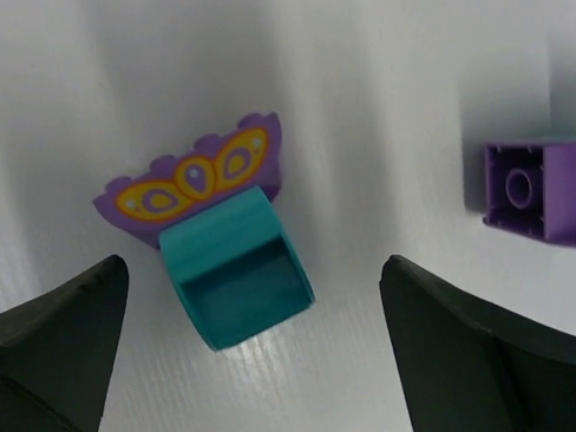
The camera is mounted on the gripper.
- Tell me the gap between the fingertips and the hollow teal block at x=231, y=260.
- 2.2 cm
